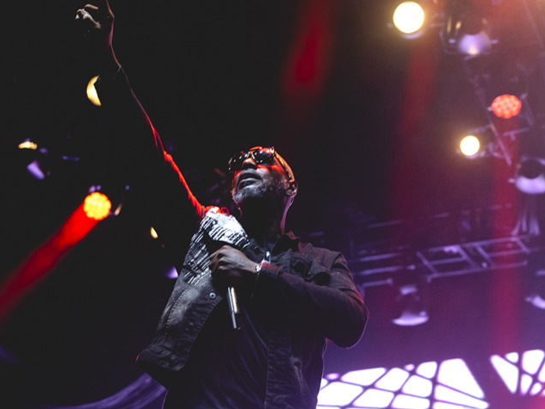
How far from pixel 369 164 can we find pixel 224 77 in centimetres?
173

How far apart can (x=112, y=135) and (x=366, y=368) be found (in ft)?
10.7

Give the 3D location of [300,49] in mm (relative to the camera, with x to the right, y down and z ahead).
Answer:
(227, -1283, 5712)

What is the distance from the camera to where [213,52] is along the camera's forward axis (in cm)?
547

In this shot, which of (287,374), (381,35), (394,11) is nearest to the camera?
(287,374)

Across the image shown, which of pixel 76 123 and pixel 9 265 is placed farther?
pixel 9 265

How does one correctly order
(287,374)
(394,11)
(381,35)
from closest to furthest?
(287,374)
(394,11)
(381,35)

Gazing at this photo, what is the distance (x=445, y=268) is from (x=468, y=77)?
1.98m

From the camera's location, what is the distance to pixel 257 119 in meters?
6.08

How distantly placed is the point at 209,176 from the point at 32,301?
7.23 ft

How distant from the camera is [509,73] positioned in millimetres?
5009

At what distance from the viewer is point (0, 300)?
5899 mm

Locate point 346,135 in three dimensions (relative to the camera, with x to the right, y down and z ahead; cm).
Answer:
(68, -64, 639)

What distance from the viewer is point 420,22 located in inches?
184

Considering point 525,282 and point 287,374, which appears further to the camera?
point 525,282

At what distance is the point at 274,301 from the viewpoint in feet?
5.27

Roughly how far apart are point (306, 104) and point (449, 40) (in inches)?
67.0

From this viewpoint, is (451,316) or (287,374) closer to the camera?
(287,374)

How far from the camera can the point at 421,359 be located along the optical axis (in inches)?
240

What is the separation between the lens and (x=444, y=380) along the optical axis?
19.3 ft

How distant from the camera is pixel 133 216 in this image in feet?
18.2

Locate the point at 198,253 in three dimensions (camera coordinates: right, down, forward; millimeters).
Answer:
(-200, 132, 1844)

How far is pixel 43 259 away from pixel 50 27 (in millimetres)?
2211
